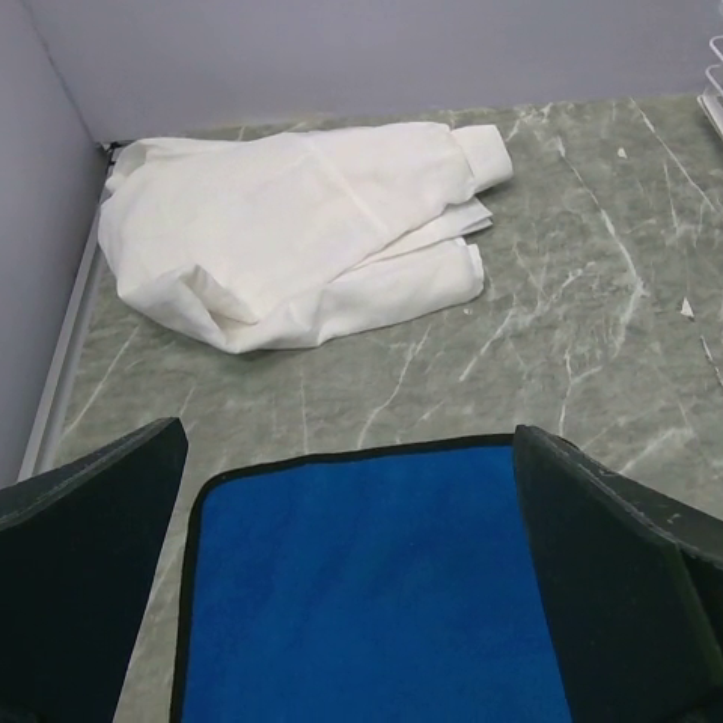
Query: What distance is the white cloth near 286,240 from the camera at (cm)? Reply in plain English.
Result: Maybe 51.8 cm.
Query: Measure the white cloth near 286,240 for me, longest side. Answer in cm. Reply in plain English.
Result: It's about 32.6 cm long.
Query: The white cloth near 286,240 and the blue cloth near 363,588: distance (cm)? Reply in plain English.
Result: Somewhere around 29.8 cm.
